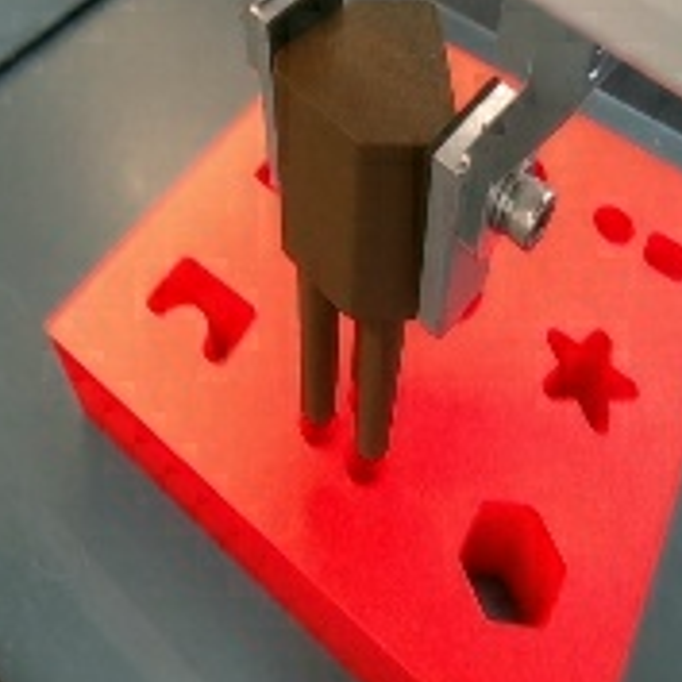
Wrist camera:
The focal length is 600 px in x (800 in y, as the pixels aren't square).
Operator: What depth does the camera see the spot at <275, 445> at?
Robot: roughly 0.218 m
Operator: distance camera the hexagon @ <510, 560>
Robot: roughly 0.230 m
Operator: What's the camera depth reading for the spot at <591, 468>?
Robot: roughly 0.217 m
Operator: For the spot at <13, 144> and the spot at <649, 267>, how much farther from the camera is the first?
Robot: roughly 0.092 m
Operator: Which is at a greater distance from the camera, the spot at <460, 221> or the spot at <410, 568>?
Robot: the spot at <410, 568>
